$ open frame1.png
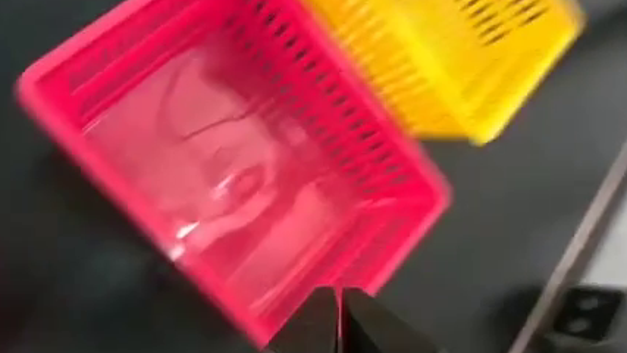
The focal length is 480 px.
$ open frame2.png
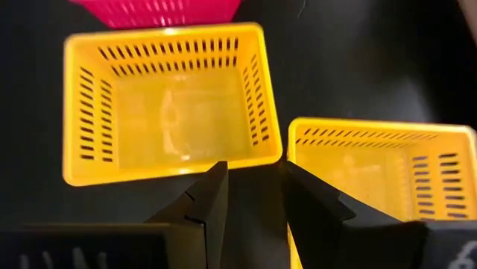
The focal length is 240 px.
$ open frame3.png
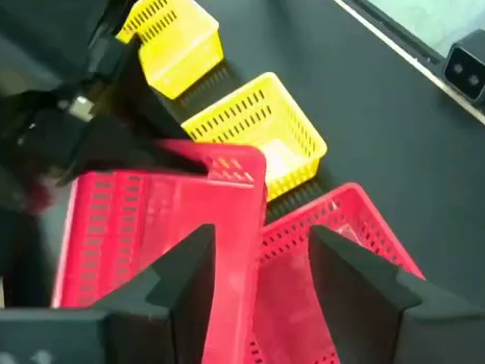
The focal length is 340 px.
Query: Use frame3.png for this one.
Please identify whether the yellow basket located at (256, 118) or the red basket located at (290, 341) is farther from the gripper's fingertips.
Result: The yellow basket
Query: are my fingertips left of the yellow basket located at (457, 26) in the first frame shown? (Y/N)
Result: Y
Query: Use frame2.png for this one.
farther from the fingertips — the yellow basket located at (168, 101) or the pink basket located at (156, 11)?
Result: The pink basket
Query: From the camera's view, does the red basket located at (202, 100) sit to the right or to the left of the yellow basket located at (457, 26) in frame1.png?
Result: Left
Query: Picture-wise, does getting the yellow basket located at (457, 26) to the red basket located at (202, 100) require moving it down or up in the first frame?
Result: Down
